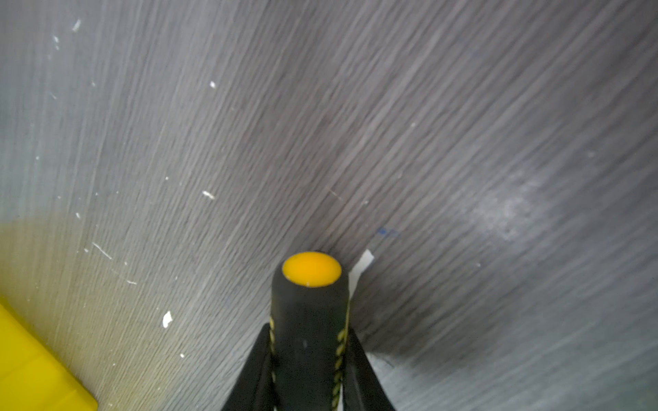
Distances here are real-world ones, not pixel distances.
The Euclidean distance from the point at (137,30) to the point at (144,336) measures 15.3 cm.
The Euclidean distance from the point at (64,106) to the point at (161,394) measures 16.9 cm.
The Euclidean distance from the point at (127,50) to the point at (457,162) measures 13.2 cm.
